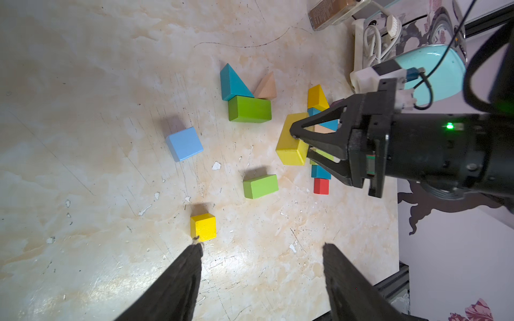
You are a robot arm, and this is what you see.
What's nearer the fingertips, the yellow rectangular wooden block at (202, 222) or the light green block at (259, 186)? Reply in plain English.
From the fingertips, the nearer of the yellow rectangular wooden block at (202, 222) and the light green block at (259, 186) is the yellow rectangular wooden block.

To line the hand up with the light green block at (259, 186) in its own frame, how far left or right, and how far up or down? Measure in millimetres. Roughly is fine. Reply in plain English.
The in-plane displacement from the gripper axis to the light green block at (259, 186) amounts to 2 millimetres right and 74 millimetres down.

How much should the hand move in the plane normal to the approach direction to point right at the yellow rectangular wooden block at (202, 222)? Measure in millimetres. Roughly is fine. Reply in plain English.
In the gripper frame, pointing the fingers straight at the yellow rectangular wooden block at (202, 222) calls for a shift of 68 millimetres left and 80 millimetres down.

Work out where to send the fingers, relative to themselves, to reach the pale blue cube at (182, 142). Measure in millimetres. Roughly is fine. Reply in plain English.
Measured from the fingertips in the gripper frame, the pale blue cube at (182, 142) lies 87 millimetres left, 7 millimetres up and 127 millimetres forward.

